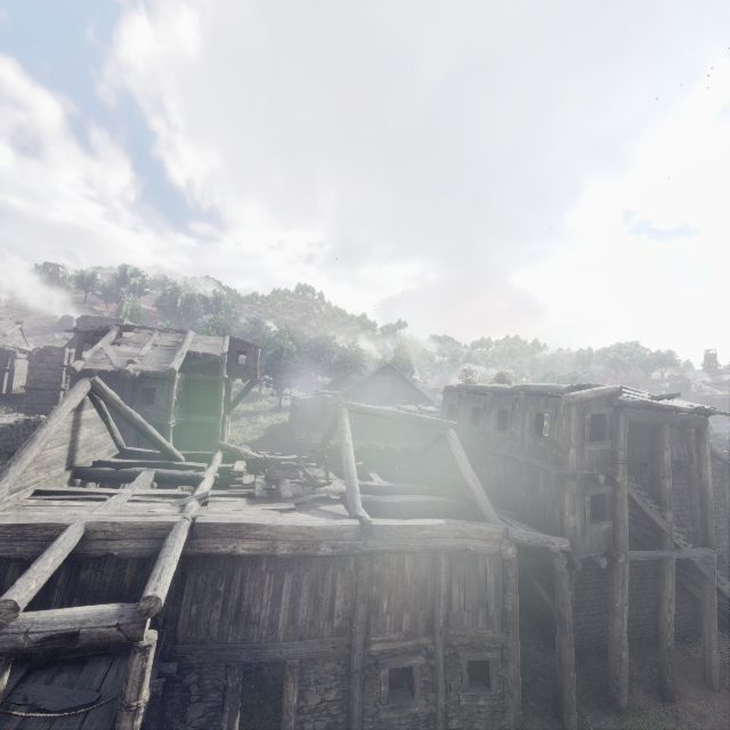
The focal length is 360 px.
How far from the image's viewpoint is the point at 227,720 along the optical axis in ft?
29.1

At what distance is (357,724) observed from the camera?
9594mm

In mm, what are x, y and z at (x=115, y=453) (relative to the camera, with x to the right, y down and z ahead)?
(-11053, 3920, 16188)

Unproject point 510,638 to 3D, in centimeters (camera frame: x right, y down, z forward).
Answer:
(438, 823, 1100)

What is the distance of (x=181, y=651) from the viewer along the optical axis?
8.80 meters

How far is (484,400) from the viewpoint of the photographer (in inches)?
704

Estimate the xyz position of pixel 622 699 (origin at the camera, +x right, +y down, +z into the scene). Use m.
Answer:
(8.63, 11.24, 12.25)

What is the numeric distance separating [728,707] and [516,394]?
42.9 ft

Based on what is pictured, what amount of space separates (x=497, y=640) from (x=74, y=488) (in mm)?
13383

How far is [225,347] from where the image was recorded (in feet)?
82.7

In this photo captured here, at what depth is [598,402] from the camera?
525 inches

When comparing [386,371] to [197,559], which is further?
[386,371]

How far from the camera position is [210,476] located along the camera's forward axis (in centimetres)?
1345

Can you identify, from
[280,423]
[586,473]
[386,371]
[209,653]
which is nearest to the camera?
[209,653]

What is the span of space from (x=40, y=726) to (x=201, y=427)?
797 inches

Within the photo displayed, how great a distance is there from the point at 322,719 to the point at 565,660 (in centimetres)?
766

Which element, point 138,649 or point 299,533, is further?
point 299,533

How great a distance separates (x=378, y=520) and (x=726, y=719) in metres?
14.4

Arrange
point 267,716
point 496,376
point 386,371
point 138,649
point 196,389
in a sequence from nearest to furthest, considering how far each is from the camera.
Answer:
point 138,649 → point 267,716 → point 196,389 → point 386,371 → point 496,376

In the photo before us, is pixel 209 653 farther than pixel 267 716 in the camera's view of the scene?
No

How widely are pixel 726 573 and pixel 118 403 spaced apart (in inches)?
1109

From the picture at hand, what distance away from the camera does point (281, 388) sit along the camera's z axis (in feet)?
147

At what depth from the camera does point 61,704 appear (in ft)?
23.5
